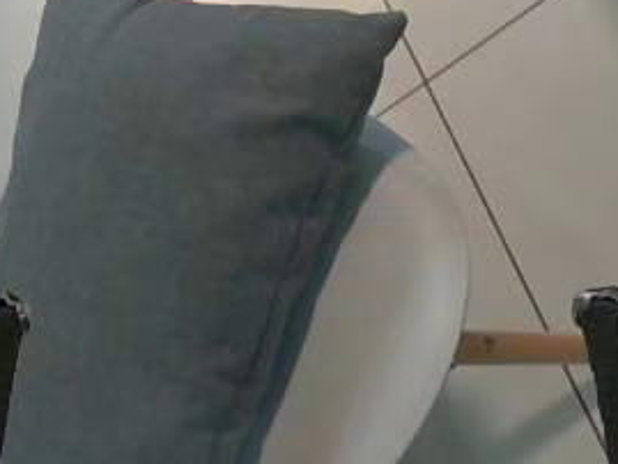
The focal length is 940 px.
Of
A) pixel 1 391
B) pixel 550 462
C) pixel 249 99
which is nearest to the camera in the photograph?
pixel 1 391

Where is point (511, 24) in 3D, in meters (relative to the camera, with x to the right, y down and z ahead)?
(0.207, -0.215, 0.987)

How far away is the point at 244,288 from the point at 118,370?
0.284 feet

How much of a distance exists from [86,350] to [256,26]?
0.210 meters

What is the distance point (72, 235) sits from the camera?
549 mm

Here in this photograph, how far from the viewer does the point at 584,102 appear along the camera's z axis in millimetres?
931

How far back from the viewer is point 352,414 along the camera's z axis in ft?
1.792

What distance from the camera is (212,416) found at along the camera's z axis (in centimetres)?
53.5

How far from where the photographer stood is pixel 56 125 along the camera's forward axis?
22.59 inches

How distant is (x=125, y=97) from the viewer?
542mm

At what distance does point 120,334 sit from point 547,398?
1.711 ft

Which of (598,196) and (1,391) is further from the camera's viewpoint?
(598,196)

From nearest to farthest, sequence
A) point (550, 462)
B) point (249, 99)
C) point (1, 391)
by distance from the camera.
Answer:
point (1, 391) → point (249, 99) → point (550, 462)

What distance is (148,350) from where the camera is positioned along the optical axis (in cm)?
52.3

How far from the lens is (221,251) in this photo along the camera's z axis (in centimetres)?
51.6

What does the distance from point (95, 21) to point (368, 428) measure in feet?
1.004

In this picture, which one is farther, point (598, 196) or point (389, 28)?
point (598, 196)

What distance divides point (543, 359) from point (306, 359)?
290 mm

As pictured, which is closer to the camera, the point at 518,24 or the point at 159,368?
the point at 159,368

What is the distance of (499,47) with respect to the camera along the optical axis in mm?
990

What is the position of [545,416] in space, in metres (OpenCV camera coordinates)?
(0.222, 0.176, 0.910)

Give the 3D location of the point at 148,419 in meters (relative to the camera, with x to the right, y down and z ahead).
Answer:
(-0.092, 0.106, 0.524)

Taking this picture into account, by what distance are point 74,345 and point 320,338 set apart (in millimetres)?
148
